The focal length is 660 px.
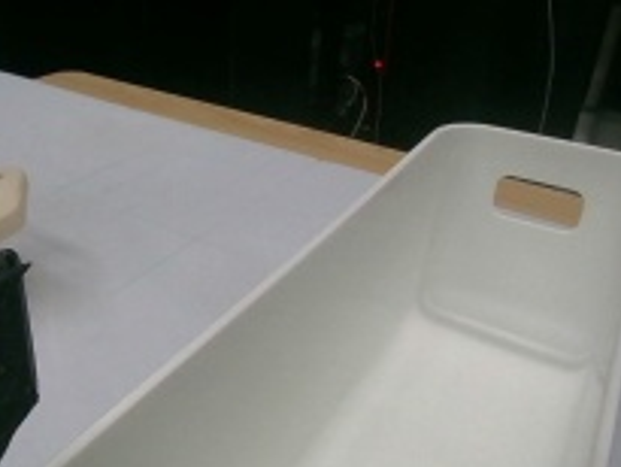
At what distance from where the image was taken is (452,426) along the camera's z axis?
273mm

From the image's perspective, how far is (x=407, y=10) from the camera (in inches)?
80.17

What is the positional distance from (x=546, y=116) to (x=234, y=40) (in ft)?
2.71

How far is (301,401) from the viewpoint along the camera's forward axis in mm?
233

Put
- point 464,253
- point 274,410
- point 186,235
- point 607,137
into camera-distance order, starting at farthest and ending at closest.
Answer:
1. point 607,137
2. point 186,235
3. point 464,253
4. point 274,410

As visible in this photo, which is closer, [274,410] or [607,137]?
[274,410]

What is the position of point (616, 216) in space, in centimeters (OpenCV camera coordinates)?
(13.6, -0.7, 29.4)

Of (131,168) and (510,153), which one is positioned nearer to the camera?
(510,153)

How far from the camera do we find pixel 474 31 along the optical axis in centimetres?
173.5

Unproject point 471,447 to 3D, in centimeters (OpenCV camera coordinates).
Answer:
(6.5, 8.6, 26.4)

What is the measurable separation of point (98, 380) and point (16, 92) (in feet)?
1.43

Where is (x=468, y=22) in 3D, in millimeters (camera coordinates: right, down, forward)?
(415, -554, 1757)

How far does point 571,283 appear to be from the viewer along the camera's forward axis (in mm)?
313

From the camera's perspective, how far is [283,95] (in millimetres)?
1753

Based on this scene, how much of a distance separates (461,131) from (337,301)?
11.5 centimetres

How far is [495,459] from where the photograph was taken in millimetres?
258

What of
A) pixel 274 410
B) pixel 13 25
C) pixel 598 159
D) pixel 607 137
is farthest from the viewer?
pixel 607 137

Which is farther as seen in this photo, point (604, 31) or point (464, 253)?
point (604, 31)

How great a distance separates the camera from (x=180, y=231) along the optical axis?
40.7cm

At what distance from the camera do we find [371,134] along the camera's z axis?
7.180ft

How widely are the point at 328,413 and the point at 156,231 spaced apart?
7.49 inches

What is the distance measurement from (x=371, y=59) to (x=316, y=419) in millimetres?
2003

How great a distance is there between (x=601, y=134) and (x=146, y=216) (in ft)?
4.99
